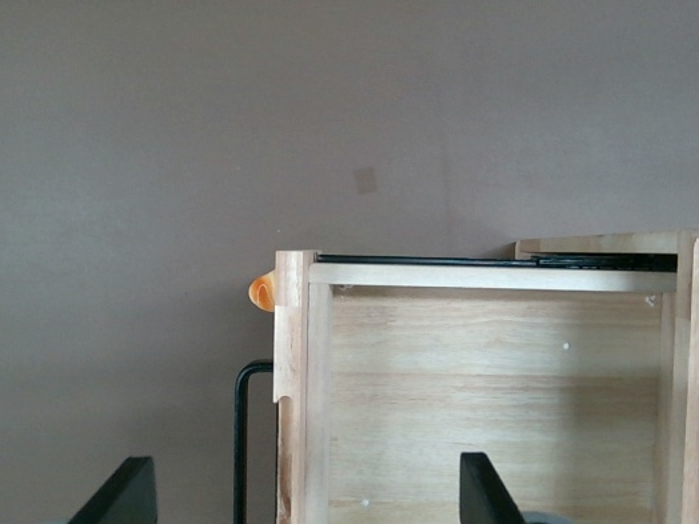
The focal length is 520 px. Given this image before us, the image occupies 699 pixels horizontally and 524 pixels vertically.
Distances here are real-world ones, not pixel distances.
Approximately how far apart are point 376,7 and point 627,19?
11.54 inches

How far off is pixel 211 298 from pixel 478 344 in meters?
0.343

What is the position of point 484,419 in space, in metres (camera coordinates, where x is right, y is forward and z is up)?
(0.107, 0.409, -0.125)

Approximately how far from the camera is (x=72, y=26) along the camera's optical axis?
616mm

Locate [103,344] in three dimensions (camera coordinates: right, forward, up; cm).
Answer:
(-30.0, 62.3, -10.1)

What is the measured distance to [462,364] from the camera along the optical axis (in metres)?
0.407

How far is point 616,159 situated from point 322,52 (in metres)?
0.370

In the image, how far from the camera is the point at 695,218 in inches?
24.20

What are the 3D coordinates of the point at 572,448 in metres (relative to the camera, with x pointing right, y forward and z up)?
(0.177, 0.408, -0.148)

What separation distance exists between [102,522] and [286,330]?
0.647ft

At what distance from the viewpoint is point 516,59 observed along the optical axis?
61.3 cm

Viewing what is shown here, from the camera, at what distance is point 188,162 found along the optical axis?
2.028 ft

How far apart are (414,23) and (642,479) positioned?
1.712ft

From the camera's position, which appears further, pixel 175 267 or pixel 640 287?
pixel 175 267

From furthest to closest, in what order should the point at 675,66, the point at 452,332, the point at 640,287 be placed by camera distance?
1. the point at 675,66
2. the point at 452,332
3. the point at 640,287

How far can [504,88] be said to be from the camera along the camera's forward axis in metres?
0.614

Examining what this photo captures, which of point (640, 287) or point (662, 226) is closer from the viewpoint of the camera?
point (640, 287)

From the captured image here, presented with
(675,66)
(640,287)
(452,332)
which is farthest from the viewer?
(675,66)

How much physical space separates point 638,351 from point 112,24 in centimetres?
65.4

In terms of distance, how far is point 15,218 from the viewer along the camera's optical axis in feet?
2.036

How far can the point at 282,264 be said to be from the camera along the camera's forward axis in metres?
0.309

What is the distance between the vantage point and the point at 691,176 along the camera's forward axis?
2.014 feet
